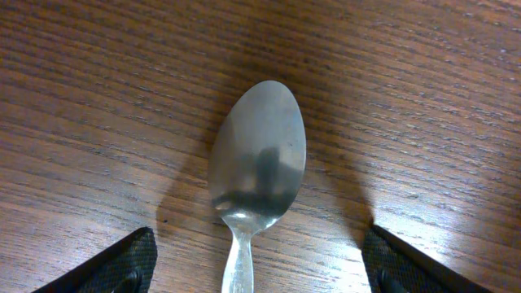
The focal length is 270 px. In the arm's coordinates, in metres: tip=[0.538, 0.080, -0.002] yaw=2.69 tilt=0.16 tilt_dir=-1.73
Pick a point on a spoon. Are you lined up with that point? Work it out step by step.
Spoon: pixel (257, 158)
Going straight down, the gripper lands at: (258, 240)
Offset right in the image: about 0.001 m
Offset up in the image: about 0.035 m
Image right, in the arm's axes = (cos(yaw), sin(yaw)) = (cos(2.69), sin(2.69)) = (-0.900, 0.436)
Image up, in the arm's axes = (-sin(yaw), cos(yaw)) = (-0.436, -0.900)
Move = offset right * image right + offset up * image up = 0.001 * (-0.900, 0.436) + 0.035 * (-0.436, -0.900) = (-0.016, -0.031) m
New position = tip + move = (0.538, 0.080) + (-0.016, -0.031) = (0.522, 0.049) m
Distance to move = sqrt((-0.016)^2 + (-0.031)^2) = 0.035 m
Lined up (within 0.02 m)? 0.035 >= 0.02, so no
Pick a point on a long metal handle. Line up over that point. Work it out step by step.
Long metal handle: pixel (238, 279)
Going straight down, the gripper lands at: (258, 240)
Offset right in the image: about -0.006 m
Offset up in the image: about -0.008 m
Image right, in the arm's axes = (cos(yaw), sin(yaw)) = (cos(2.69), sin(2.69)) = (-0.900, 0.436)
Image up, in the arm's axes = (-sin(yaw), cos(yaw)) = (-0.436, -0.900)
Move = offset right * image right + offset up * image up = -0.006 * (-0.900, 0.436) + (-0.008) * (-0.436, -0.900) = (0.009, 0.005) m
New position = tip + move = (0.538, 0.080) + (0.009, 0.005) = (0.547, 0.085) m
Distance to move = sqrt(0.009^2 + 0.005^2) = 0.010 m
Lined up already (within 0.02 m)? 0.010 < 0.02, so yes
